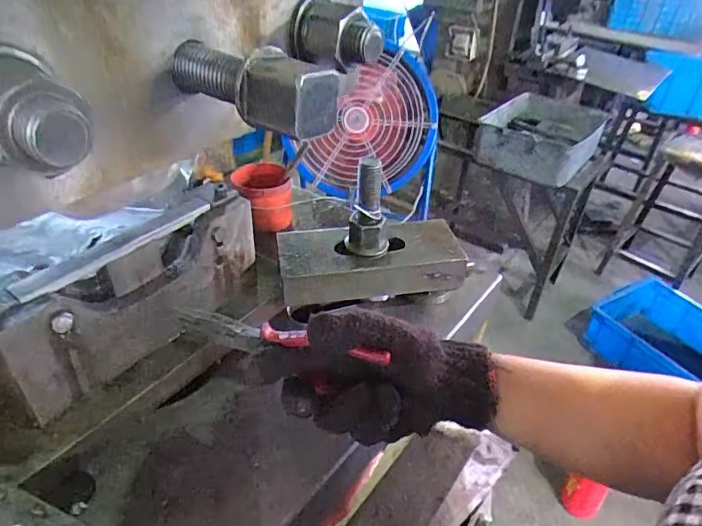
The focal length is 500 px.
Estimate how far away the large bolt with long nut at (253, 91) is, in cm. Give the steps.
Endpoints: (172, 62), (336, 108)
Real size ≈ 8.2 cm
Apparent size = sqrt((336 - 172)^2 + (108 - 62)^2) = 170 px
Distance = focal length * real size / apparent size = 500 * 8.2 / 170 = 24.1 cm
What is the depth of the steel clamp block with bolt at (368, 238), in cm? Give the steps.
Endpoints: (277, 253), (466, 253)
Real size ≈ 19.9 cm
Apparent size = 466 - 277 = 189 px
Distance = focal length * real size / apparent size = 500 * 19.9 / 189 = 52.6 cm
